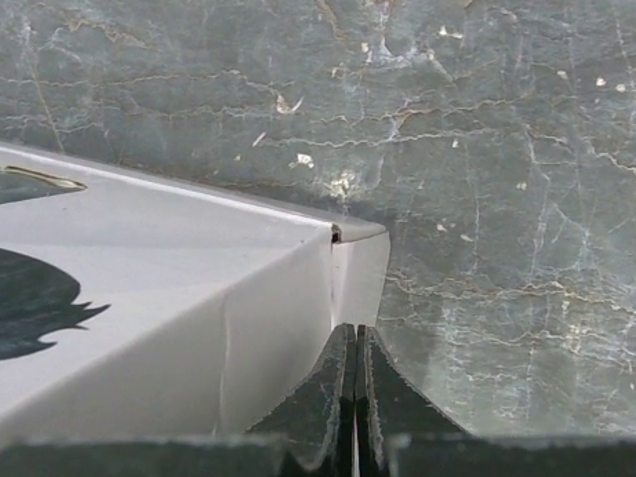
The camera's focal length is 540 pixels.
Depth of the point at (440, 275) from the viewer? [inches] Roughly 8.4 in.
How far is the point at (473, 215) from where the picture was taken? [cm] About 20.7 cm from the camera.
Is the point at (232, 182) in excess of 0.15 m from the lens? Yes.
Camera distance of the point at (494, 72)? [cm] The camera is 20.0 cm from the point at (494, 72).
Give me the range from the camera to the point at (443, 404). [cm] Around 21.6 cm.
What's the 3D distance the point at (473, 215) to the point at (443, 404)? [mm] Looks like 79 mm.
